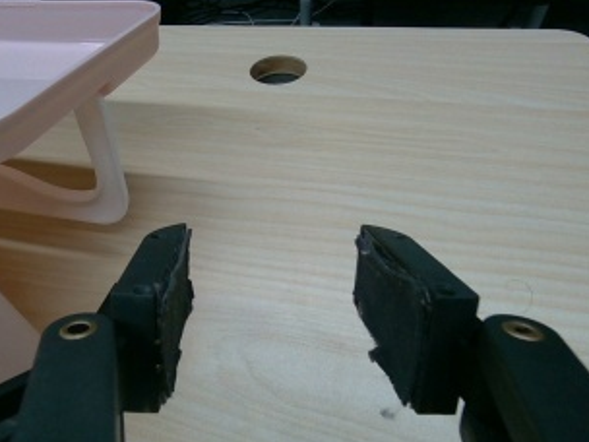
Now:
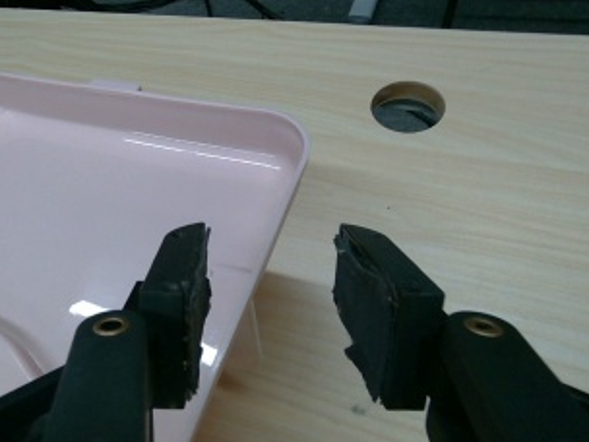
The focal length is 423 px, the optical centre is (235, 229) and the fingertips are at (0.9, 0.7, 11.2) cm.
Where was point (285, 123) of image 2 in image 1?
[149, 7]
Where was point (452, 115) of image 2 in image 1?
[311, 72]
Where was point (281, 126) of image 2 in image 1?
[146, 11]
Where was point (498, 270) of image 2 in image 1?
[340, 159]
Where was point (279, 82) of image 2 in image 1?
[179, 60]
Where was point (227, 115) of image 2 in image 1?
[105, 9]
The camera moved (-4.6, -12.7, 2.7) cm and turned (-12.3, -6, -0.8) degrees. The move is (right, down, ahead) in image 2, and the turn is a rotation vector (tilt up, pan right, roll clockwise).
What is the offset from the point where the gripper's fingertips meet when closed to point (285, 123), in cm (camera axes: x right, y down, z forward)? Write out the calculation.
Match in image 1: (149, 7)
Lens distortion: small
Corrected for the turn = (149, 7) rotated by (12.3, 6, 0.8) degrees = (189, -122)
Shift in y = -122 - 123 = -245 px
Pixels from centre = -122 - 229 = -351 px
Depth = (focal length · move down - pixels from centre · move ahead) / shift = (423 · (-12.7) - (-351) · 2.7) / (-245) = (-5372.1 - (-947.7)) / (-245) = -4424.4 / (-245) = 18.1 cm
Right of the camera = (x - centre x) · depth / focal length = (285 - 235) · 18.1 / 423 = 2.1 cm
Down from the camera = (y - centre y) · depth / focal length = (123 - 229) · 18.1 / 423 = -4.5 cm
From the fingertips = (right, down, depth) - fingertips = (2.1, -4.5, 18.1) - (0.9, 0.7, 11.2) = (1.2, -5.2, 6.9) cm
Between the fingers? no
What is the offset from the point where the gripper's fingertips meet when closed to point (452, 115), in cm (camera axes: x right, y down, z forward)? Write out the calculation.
Match in image 1: (311, 72)
Lens distortion: small
Corrected for the turn = (311, 72) rotated by (12.3, 6, 0.8) degrees = (373, -47)
Shift in y = -47 - 115 = -162 px
Pixels from centre = -47 - 229 = -276 px
Depth = (focal length · move down - pixels from centre · move ahead) / shift = (423 · (-12.7) - (-276) · 2.7) / (-162) = (-5372.1 - (-745.2)) / (-162) = -4626.9 / (-162) = 28.6 cm
Right of the camera = (x - centre x) · depth / focal length = (452 - 235) · 28.6 / 423 = 14.7 cm
Down from the camera = (y - centre y) · depth / focal length = (115 - 229) · 28.6 / 423 = -7.7 cm
From the fingertips = (right, down, depth) - fingertips = (14.7, -7.7, 28.6) - (0.9, 0.7, 11.2) = (13.8, -8.4, 17.4) cm
Between the fingers? no
